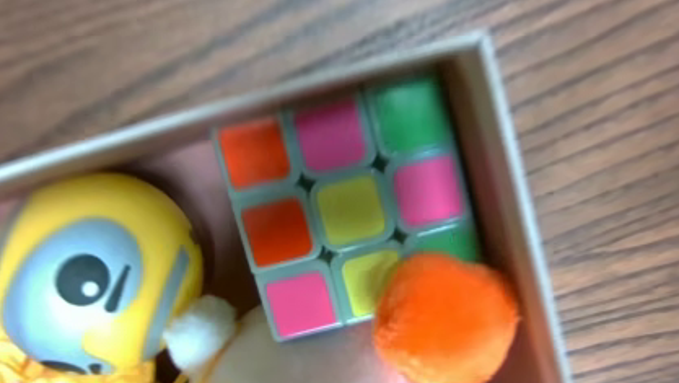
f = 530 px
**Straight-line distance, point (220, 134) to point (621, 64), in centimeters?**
13.9

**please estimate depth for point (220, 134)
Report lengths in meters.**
0.124

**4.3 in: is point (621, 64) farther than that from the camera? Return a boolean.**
true

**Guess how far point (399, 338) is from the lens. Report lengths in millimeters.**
111

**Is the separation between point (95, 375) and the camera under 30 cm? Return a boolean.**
true

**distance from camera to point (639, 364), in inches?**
7.6

